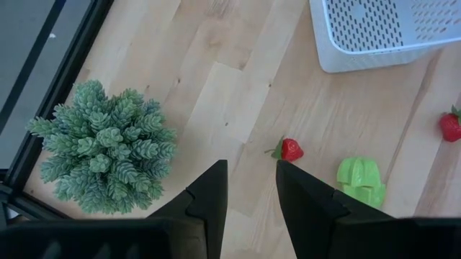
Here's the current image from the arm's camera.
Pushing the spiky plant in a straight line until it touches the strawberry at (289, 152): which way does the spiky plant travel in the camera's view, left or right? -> Right
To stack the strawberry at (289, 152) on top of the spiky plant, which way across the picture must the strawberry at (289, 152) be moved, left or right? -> Left
